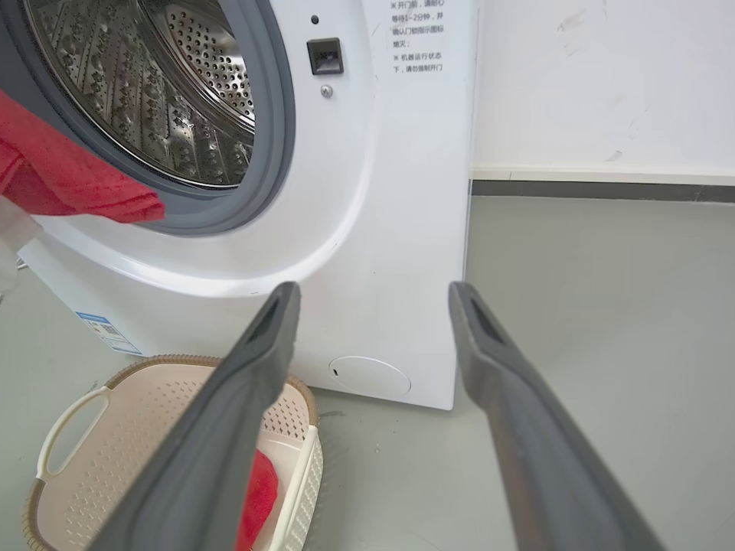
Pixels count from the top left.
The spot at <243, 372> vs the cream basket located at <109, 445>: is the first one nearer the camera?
yes
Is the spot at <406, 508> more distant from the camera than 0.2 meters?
yes
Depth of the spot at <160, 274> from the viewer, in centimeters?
47.7
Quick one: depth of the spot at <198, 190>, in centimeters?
46.8
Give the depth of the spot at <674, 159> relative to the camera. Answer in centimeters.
76.2
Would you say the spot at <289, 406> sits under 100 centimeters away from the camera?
yes
